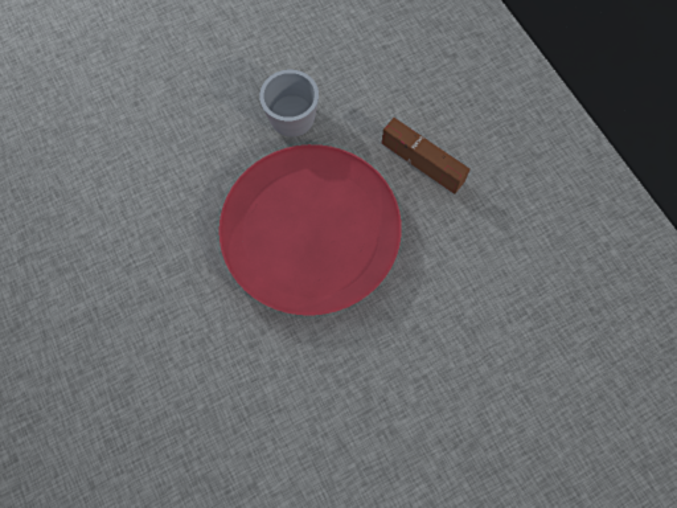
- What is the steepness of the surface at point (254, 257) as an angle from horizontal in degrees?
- 1°
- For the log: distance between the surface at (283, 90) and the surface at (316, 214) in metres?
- 0.12 meters
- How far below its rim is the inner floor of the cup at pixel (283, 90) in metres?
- 0.03 meters
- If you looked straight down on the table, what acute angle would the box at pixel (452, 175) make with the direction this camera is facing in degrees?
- 51°
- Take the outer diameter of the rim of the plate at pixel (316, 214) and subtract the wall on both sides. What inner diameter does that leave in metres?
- 0.15 meters
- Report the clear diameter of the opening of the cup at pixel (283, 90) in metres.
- 0.04 meters
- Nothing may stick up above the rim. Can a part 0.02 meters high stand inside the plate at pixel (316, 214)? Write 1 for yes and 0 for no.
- 0
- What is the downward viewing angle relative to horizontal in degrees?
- 72°
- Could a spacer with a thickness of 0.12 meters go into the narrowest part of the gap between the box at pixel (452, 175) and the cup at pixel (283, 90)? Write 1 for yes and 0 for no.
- 0
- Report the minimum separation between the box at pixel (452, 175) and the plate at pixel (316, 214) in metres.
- 0.03 meters
